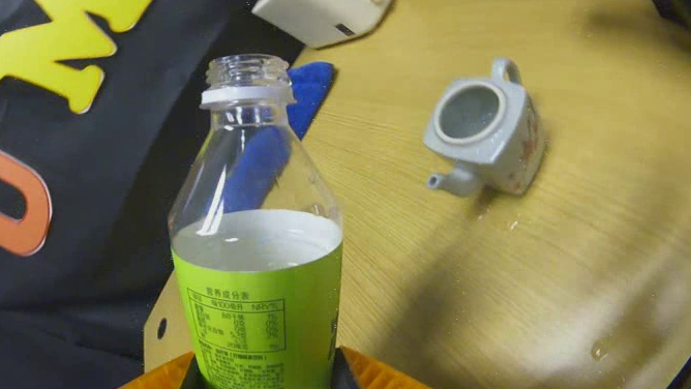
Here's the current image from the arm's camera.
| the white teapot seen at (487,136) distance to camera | 6.1 in |
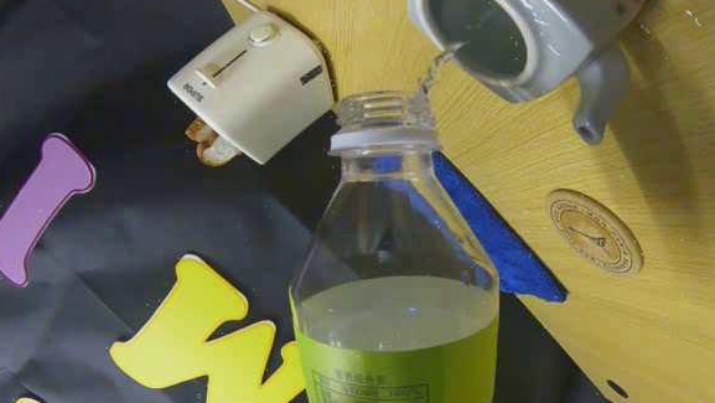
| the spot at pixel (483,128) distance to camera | 12.4 in |
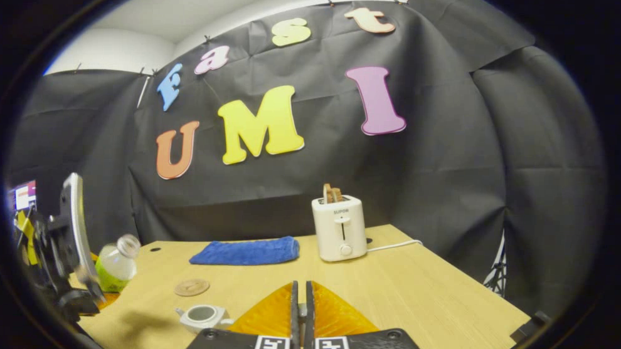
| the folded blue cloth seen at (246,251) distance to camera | 21.8 in |
